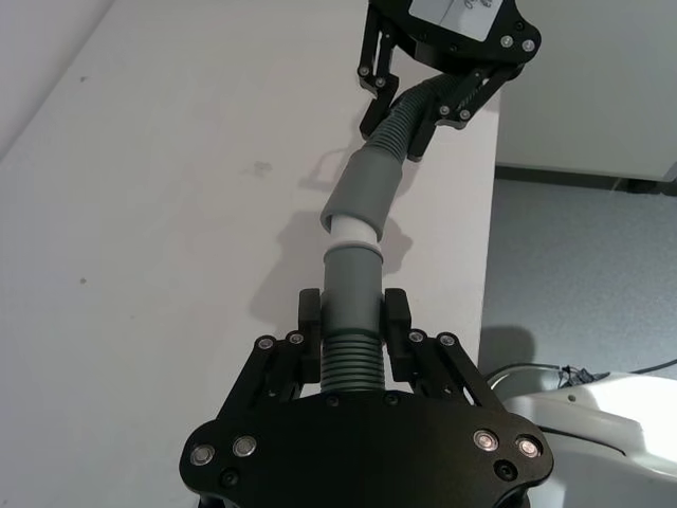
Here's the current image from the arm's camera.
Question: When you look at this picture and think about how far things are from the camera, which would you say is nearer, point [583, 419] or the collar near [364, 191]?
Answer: the collar near [364, 191]

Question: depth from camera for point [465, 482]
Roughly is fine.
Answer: around 10 cm

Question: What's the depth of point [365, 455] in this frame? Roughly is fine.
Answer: around 11 cm

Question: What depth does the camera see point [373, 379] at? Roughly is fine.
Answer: around 15 cm

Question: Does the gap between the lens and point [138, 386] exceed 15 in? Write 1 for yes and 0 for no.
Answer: 0

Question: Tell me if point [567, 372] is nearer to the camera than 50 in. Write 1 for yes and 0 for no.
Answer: 1

